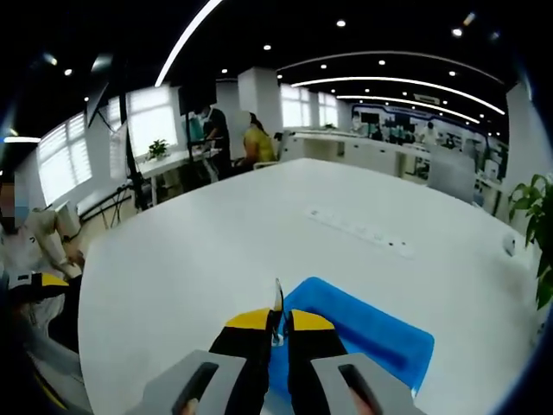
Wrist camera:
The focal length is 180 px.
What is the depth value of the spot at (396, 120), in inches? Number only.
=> 144.6
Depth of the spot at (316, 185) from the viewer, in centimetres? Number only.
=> 62.2
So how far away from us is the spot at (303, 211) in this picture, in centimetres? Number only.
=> 45.9
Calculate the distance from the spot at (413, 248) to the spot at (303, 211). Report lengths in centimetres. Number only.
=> 27.9
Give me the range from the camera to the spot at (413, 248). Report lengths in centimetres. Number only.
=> 29.8
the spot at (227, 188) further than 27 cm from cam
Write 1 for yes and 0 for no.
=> 1
